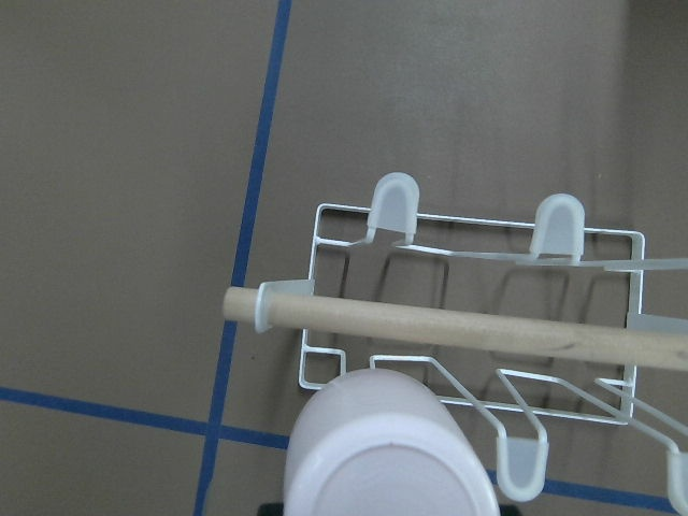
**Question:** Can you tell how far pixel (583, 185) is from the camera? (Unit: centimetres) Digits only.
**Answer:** 35.9

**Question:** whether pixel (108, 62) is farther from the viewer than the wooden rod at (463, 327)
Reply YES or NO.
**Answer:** YES

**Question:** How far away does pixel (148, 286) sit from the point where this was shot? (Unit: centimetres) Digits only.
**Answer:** 37.4

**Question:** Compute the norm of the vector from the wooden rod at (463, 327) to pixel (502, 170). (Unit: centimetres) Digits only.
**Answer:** 20.8

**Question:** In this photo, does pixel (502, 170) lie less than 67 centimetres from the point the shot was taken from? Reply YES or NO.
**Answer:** YES

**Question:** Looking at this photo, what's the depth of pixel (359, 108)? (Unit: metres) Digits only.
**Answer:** 0.372

